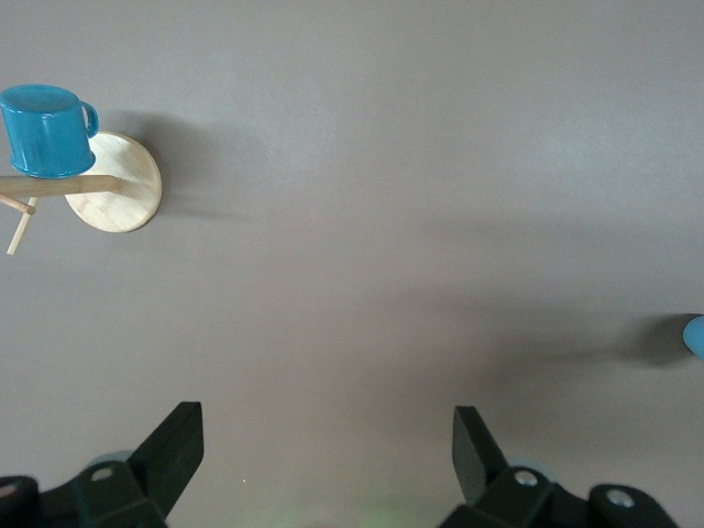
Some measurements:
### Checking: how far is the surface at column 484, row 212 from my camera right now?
56.8 cm

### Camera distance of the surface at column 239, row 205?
57.5 cm

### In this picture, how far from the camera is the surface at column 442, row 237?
57.6 cm

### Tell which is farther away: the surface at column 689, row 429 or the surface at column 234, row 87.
the surface at column 689, row 429

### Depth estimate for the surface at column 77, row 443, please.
66.7 cm

